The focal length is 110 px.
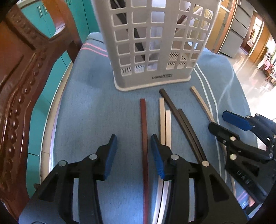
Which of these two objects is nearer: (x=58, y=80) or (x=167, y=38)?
(x=167, y=38)

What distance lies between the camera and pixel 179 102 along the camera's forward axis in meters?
0.13

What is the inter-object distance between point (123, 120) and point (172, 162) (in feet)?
0.23

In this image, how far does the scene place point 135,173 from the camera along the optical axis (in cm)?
9.3

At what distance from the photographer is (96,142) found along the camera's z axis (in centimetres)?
10.7

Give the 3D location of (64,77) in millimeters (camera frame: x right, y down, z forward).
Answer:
(-626, -307, 783)

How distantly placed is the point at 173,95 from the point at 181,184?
0.356 ft

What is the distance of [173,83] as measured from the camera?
0.462ft

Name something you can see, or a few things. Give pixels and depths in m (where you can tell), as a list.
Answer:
- white slotted utensil holder (155,43)
- reddish-brown chopstick (144,124): 0.114 m

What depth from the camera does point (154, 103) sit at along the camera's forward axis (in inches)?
5.02

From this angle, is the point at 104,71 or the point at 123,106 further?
the point at 104,71

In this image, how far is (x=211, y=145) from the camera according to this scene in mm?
100

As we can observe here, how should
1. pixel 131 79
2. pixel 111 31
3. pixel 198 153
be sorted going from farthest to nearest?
pixel 131 79
pixel 198 153
pixel 111 31

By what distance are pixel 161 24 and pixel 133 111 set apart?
0.319ft

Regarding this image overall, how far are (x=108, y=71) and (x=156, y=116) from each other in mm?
99

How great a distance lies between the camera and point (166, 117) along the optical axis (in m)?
0.12

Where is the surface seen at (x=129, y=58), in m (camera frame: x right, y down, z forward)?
(-0.003, -0.055, 0.099)

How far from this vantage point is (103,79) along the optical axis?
147 mm
